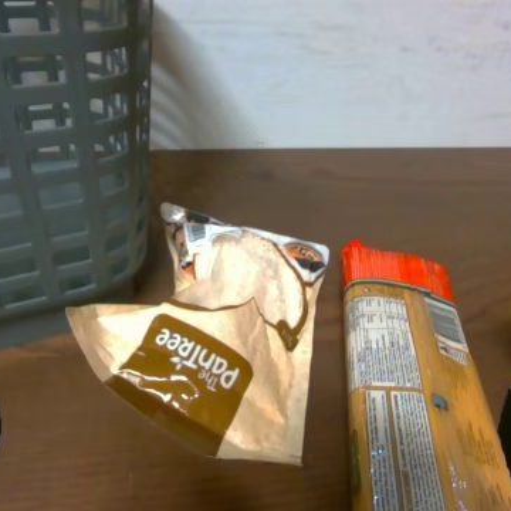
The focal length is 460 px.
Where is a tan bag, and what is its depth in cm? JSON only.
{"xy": [203, 356], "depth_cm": 26.2}
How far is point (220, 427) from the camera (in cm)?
23.5
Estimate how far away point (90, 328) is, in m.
0.269
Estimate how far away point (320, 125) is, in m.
0.614
